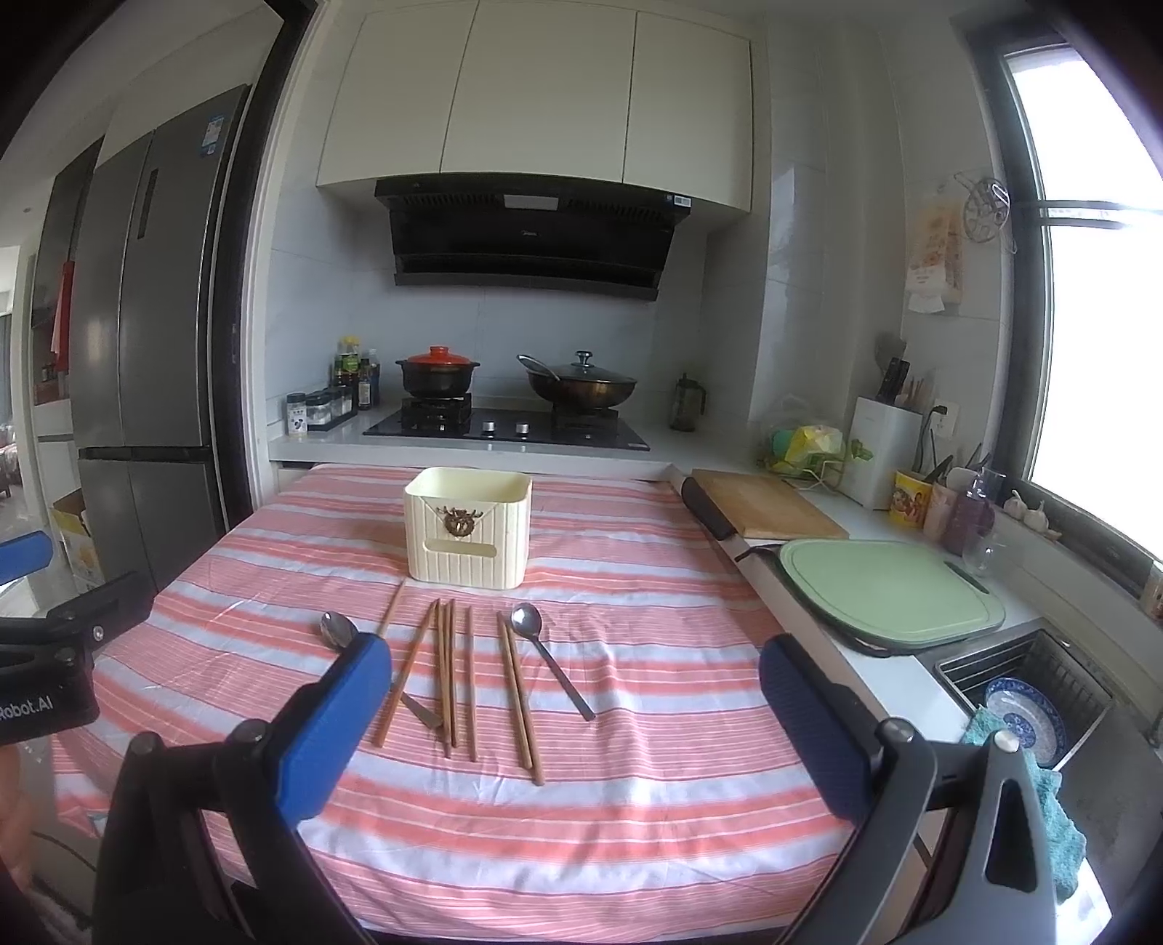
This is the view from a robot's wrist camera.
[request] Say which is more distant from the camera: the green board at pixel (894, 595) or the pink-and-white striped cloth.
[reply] the green board
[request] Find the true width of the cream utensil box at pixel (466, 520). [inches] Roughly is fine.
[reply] 6in
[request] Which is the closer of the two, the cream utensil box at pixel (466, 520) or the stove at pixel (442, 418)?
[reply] the cream utensil box
